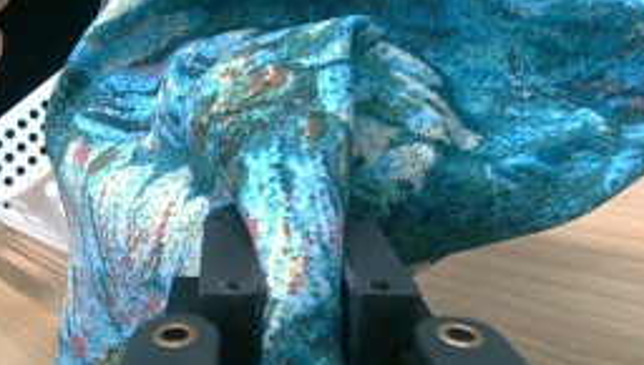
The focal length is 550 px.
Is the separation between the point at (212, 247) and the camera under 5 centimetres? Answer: no
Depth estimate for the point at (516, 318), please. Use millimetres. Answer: Somewhere near 218 millimetres.
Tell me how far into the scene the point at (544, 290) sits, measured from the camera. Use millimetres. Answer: 223 millimetres.
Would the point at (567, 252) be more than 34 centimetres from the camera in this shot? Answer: no
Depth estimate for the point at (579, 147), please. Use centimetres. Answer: I'd say 11.9 centimetres.
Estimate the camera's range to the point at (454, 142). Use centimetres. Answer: Approximately 12.3 centimetres.
